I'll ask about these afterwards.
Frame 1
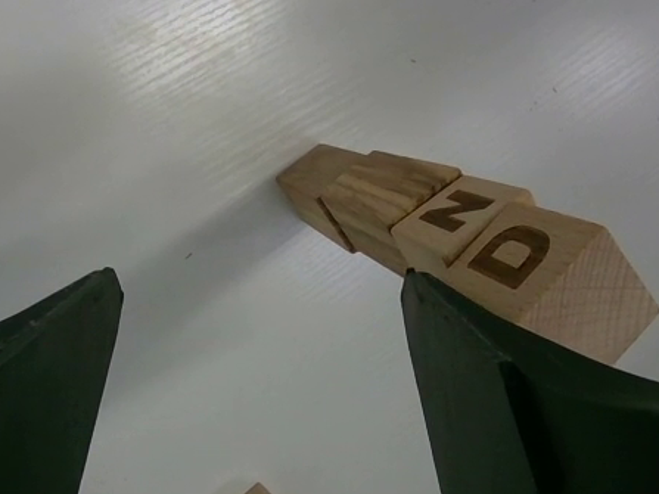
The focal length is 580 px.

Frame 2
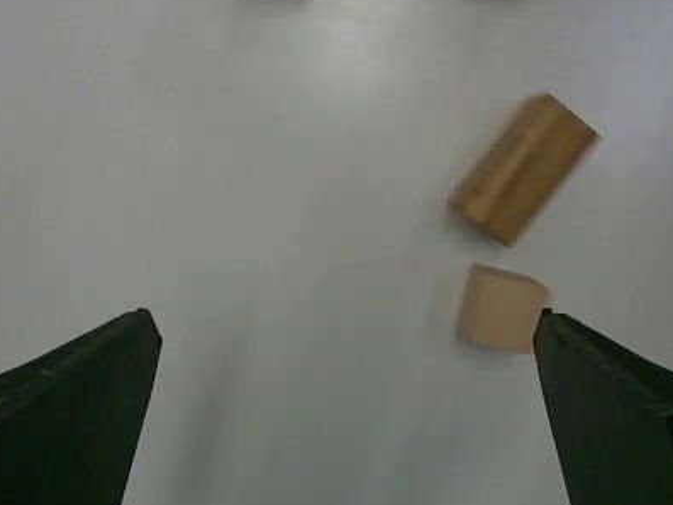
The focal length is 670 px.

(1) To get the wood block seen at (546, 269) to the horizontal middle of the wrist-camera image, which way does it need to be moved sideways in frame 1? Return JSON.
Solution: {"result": "left"}
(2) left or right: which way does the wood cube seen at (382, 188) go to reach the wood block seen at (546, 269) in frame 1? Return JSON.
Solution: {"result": "right"}
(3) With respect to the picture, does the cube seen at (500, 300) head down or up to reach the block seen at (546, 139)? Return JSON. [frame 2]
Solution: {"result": "up"}
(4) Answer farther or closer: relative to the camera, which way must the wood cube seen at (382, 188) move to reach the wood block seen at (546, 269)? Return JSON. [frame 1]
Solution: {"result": "closer"}
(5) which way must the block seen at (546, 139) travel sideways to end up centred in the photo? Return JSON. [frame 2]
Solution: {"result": "left"}
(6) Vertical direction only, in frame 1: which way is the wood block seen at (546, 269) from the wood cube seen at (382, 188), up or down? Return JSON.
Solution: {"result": "down"}
